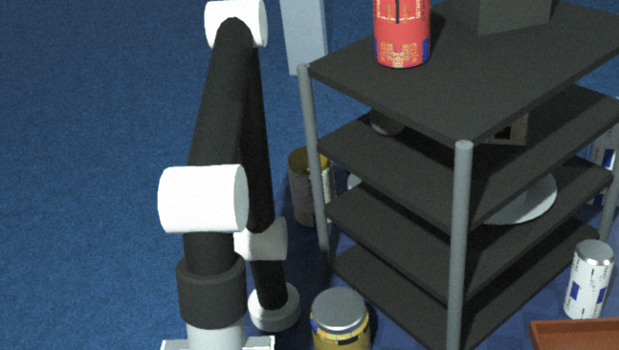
**How far is the jar at [341, 329] from where the picture was taken? Answer in a sentence.**
The distance between the lens and the jar at [341, 329] is 85.5 cm.

**How far from the camera would you say point [76, 261] is? Answer in a sentence.**
Seen from the camera, point [76, 261] lies at a depth of 242.3 cm.

**Would point [553, 341] be more than 150 cm from the camera in this shot?**
no

**need distance point [473, 279] to the jar at [341, 329]
Answer in a sentence.**
A string stretched from point [473, 279] to the jar at [341, 329] would measure 19.7 cm.

**quick check: point [297, 301] or point [473, 279] closer to cam? Answer in a sentence.**
Between point [297, 301] and point [473, 279], the one more in the foreground is point [473, 279].

**Can you tell how far point [288, 201] is from the camera? Answer in a sentence.**
From the lens, point [288, 201] is about 125.0 cm away.

